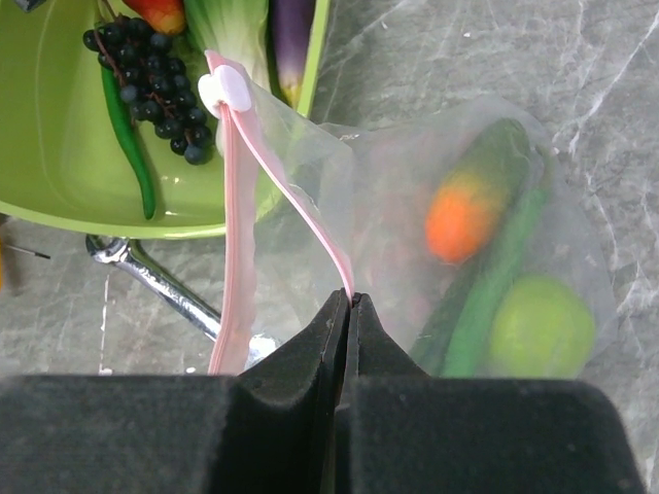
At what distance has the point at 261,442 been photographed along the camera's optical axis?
4.3 centimetres

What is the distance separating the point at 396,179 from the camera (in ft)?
1.252

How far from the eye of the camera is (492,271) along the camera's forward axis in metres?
0.356

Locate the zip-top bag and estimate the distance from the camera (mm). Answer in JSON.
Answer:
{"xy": [407, 185], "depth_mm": 379}

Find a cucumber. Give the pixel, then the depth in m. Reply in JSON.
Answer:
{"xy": [494, 165], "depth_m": 0.368}

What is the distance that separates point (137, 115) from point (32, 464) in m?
0.428

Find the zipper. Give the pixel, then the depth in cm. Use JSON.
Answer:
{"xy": [237, 206], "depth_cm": 15.9}

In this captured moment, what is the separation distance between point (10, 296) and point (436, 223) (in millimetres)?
397

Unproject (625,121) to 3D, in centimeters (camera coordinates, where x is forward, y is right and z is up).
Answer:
(36.0, 25.4, 10.7)

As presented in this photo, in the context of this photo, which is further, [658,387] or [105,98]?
[105,98]

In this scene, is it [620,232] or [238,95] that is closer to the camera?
[238,95]

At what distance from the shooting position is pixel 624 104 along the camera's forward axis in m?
0.362

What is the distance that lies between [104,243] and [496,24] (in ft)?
1.353

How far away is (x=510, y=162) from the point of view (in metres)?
0.370

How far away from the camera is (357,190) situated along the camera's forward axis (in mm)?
383

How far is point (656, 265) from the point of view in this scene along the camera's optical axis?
13.32 inches

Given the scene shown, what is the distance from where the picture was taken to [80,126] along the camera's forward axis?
450 mm

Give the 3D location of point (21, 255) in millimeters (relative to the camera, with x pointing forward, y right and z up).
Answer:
(445, -290, -8)

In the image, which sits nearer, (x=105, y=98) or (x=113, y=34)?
(x=113, y=34)

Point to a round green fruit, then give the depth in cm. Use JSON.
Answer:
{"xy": [541, 329], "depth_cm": 34.5}

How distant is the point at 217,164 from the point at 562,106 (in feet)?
1.023
